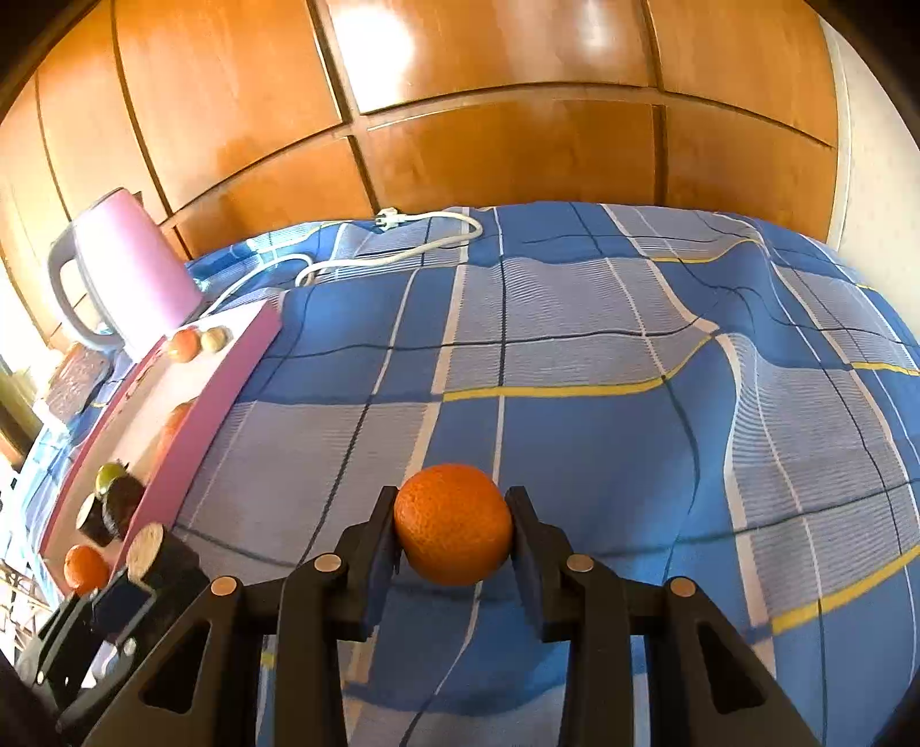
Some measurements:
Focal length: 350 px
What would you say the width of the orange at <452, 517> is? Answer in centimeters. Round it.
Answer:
The estimated width of the orange at <452, 517> is 3 cm.
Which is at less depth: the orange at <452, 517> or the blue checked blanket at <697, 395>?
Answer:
Of the orange at <452, 517> and the blue checked blanket at <697, 395>, nearest the camera position is the orange.
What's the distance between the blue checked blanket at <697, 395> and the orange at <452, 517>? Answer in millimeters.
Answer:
The distance of the blue checked blanket at <697, 395> from the orange at <452, 517> is about 140 mm.
